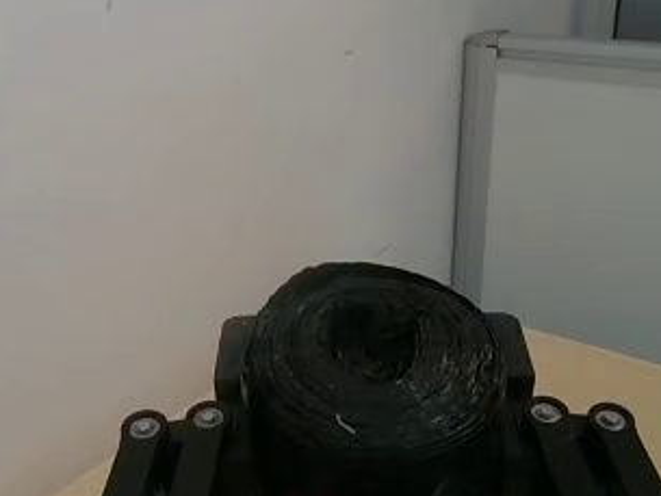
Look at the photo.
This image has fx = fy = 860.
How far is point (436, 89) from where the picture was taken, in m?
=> 0.765 m
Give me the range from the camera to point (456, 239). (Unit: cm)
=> 87.8 cm
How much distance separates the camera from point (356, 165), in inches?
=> 26.6 in
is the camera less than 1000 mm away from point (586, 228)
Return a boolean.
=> true
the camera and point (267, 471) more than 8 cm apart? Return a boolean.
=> true
